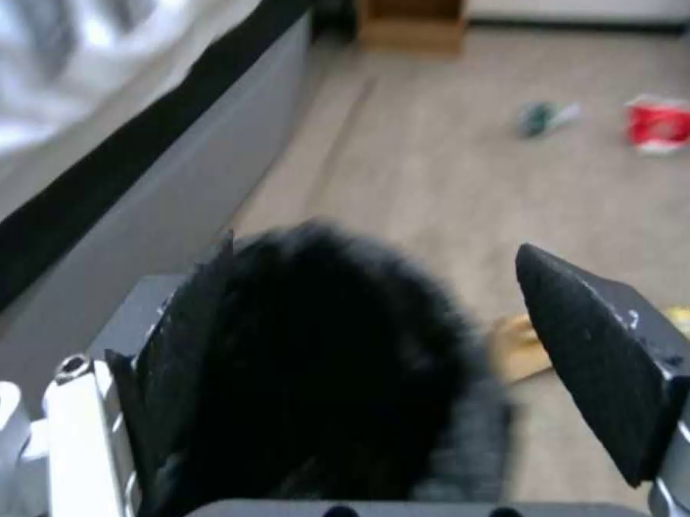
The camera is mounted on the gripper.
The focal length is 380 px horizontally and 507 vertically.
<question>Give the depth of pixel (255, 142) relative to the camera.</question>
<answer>Pixel (255, 142) sits about 0.849 metres away.</answer>
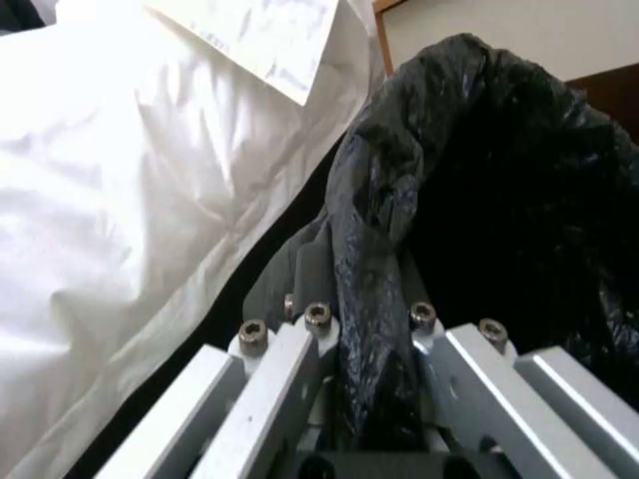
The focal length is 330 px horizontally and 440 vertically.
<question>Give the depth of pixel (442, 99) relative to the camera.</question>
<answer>Pixel (442, 99) sits about 0.146 metres away.</answer>
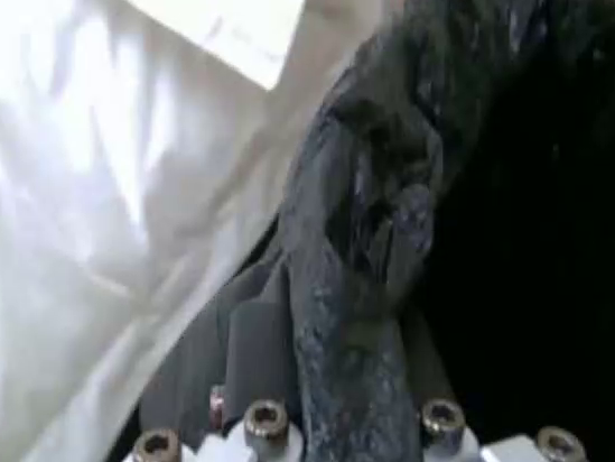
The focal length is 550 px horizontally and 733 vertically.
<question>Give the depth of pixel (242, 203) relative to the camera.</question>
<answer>Pixel (242, 203) sits about 0.401 metres away.</answer>
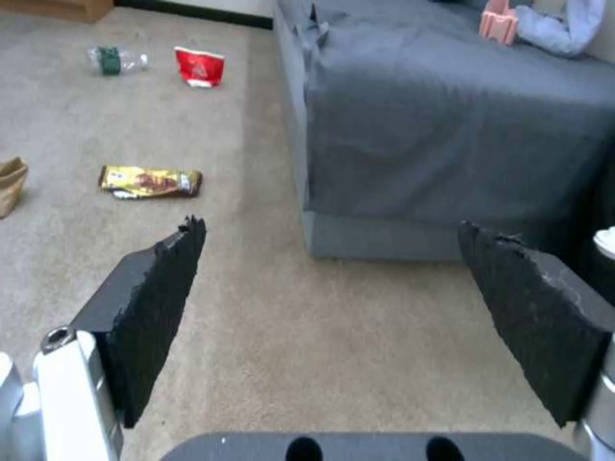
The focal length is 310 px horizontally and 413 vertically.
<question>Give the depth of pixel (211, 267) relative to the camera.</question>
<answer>Pixel (211, 267) sits about 0.572 metres away.</answer>
